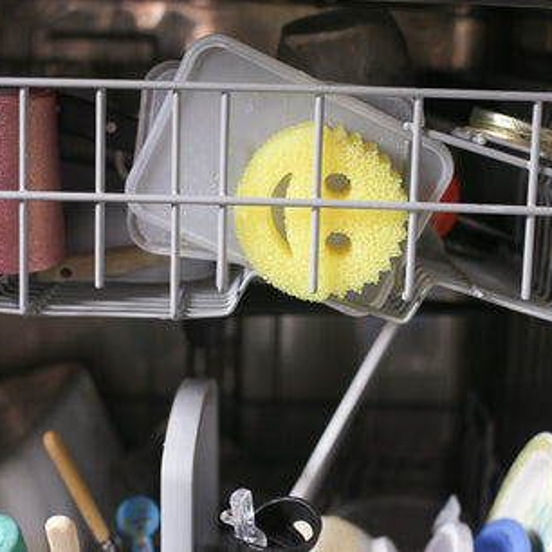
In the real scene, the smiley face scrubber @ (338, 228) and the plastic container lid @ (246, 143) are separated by 9 cm, point to point.
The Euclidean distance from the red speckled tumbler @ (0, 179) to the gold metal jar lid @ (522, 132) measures 33 cm.
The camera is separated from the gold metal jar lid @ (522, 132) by 82 cm.
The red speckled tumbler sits 84 cm from the camera.
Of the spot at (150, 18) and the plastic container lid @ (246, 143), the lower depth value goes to the plastic container lid @ (246, 143).
